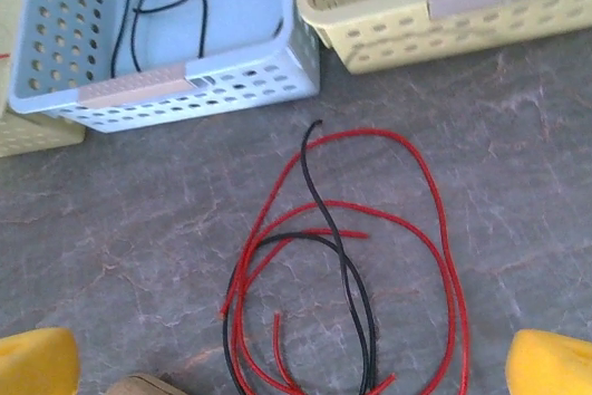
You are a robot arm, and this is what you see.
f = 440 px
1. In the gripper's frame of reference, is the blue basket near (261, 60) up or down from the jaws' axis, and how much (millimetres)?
up by 31 millimetres
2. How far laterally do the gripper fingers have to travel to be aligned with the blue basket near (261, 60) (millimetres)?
left by 17 millimetres
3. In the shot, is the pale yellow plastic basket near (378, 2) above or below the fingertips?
above
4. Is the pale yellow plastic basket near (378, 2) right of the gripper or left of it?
right
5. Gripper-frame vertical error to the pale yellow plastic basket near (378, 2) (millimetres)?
up by 60 millimetres
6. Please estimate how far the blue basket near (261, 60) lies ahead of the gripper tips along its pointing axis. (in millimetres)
167 millimetres
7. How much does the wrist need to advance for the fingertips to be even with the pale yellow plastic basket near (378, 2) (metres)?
0.162 metres
